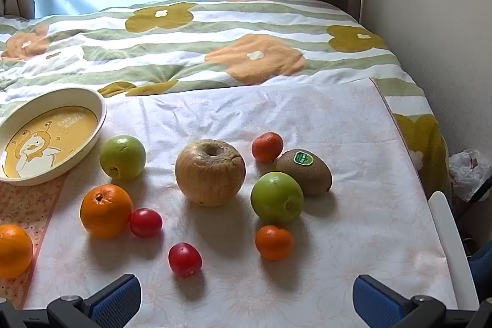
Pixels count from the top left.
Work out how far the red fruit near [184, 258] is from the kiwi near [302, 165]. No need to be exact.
16 centimeters
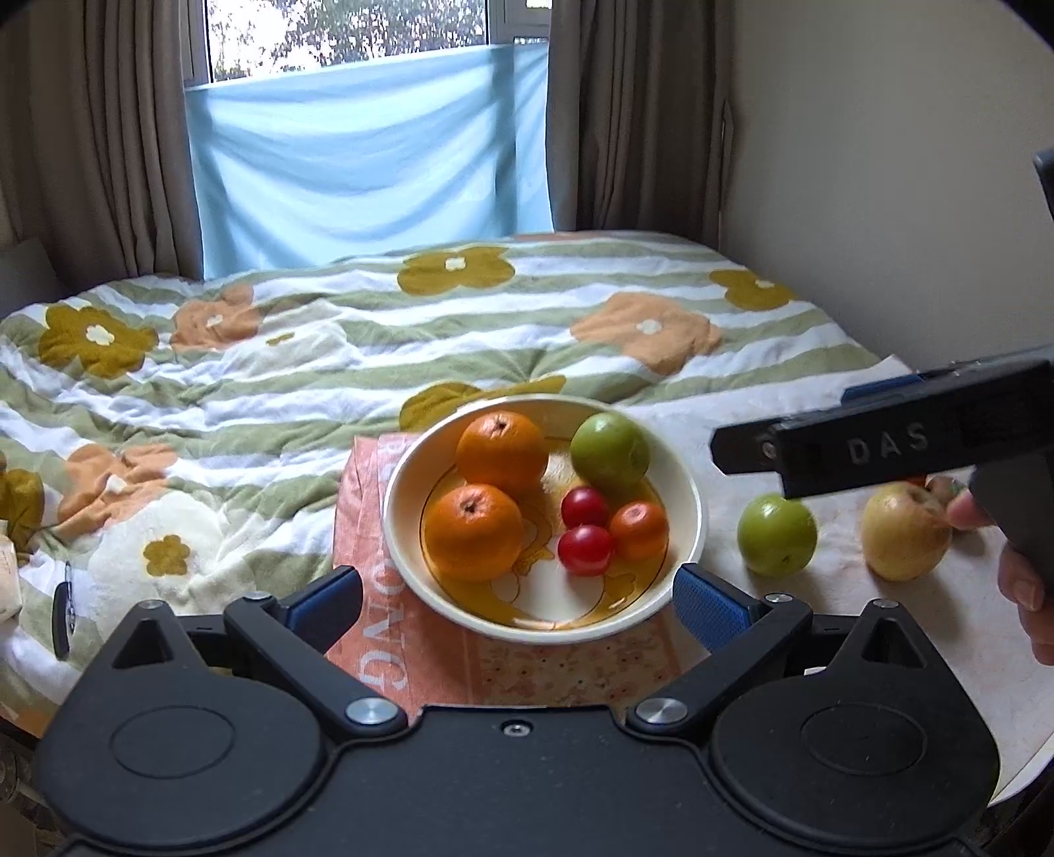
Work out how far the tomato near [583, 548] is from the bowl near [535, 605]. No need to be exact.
4 centimeters
